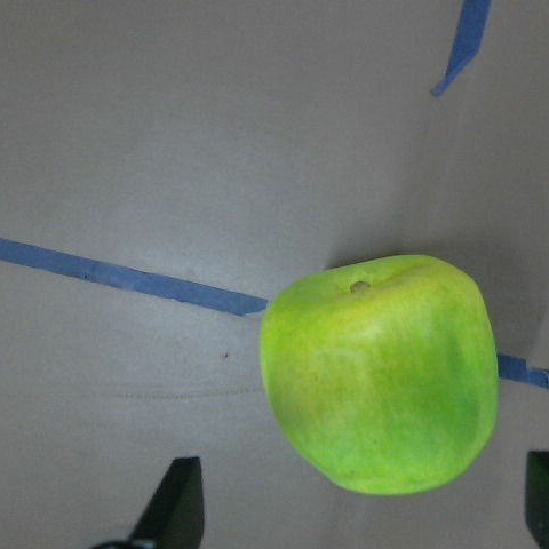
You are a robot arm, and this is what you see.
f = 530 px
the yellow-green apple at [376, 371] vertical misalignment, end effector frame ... up by 3.0 centimeters
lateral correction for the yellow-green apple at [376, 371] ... right by 0.4 centimeters
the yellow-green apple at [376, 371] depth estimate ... 15.5 centimeters
